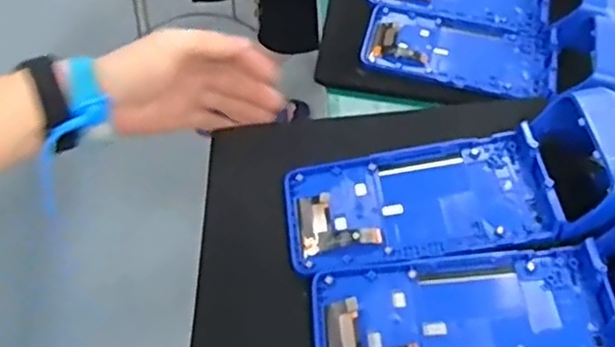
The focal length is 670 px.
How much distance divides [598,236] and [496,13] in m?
0.318

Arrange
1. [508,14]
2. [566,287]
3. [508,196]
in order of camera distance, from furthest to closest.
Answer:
[508,14]
[508,196]
[566,287]

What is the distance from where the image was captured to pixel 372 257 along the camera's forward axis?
16.79 inches

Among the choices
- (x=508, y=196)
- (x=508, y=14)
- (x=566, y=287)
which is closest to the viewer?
(x=566, y=287)

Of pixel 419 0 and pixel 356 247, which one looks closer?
pixel 356 247

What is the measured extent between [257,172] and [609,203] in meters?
0.223

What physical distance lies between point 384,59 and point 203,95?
172 millimetres

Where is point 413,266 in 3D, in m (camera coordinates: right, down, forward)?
(0.065, 0.057, 0.419)

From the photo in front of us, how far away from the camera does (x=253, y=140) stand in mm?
491

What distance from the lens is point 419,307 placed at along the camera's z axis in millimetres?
403

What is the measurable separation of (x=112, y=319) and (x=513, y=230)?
3.114ft

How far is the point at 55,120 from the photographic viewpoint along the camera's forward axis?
45.8cm

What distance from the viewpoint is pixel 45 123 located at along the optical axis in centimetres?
46.5

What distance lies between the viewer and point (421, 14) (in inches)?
25.47

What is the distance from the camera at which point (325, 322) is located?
40.4 cm

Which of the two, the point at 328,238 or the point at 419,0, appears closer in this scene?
the point at 328,238

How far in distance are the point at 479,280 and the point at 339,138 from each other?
141 millimetres

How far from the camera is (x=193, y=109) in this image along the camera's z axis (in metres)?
0.558

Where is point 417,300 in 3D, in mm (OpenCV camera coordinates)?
(65, 75, 406)

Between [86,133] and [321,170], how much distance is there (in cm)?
17.4

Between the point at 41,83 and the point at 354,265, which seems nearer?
the point at 354,265

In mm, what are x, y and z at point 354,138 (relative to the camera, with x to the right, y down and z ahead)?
(34, -26, 489)

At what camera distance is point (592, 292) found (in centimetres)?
39.2
